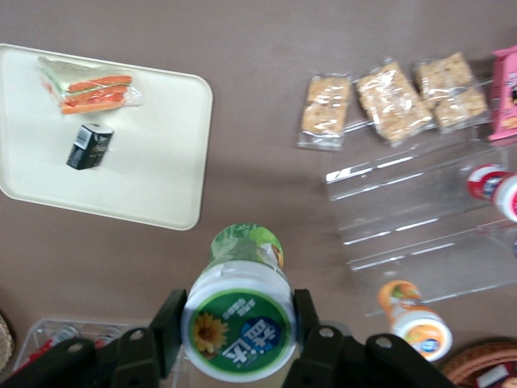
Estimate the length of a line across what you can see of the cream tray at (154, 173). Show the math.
Actual size ≈ 27.4 cm
Edge pixels: (86, 213), (111, 62)
Size in the image = √((111 - 86)² + (213 - 62)²) = 153 px
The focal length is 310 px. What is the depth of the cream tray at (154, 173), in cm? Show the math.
Depth = focal length · actual size / size in the image = 310 · 27.4 / 153 = 55.5 cm
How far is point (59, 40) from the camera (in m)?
0.505
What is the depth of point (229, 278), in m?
0.136
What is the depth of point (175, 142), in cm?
53.0
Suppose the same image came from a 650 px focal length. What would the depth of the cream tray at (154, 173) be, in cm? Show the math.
Depth = focal length · actual size / size in the image = 650 · 27.4 / 153 = 116.4 cm
